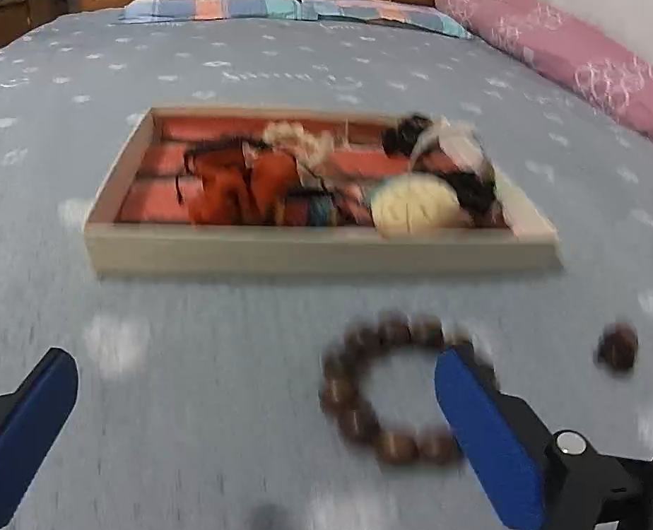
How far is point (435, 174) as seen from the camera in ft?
1.19

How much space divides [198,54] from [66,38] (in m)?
0.55

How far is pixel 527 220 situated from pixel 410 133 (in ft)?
0.51

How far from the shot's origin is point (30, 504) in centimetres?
13.3

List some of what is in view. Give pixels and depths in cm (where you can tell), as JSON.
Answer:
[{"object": "wooden tray", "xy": [316, 253], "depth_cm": 26.4}, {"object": "brown beaded bracelet", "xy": [385, 391]}]

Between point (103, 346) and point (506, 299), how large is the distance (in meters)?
0.26

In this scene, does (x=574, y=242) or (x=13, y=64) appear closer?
(x=574, y=242)

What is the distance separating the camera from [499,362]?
24.1cm

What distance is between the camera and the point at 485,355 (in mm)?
245

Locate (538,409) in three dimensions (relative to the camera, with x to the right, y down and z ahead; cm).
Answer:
(12.0, 8.1, 21.4)

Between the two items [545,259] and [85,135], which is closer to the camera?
[545,259]

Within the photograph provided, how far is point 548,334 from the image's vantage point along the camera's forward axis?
0.26 m

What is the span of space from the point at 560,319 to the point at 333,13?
144.4 cm

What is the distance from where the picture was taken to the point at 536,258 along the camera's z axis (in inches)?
11.86

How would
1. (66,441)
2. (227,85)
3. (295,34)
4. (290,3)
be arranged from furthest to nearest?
1. (290,3)
2. (295,34)
3. (227,85)
4. (66,441)

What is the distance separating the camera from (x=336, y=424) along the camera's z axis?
7.83 inches

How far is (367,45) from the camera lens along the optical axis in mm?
1038

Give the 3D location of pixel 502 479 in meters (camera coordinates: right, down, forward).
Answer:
(0.038, 0.044, 0.077)
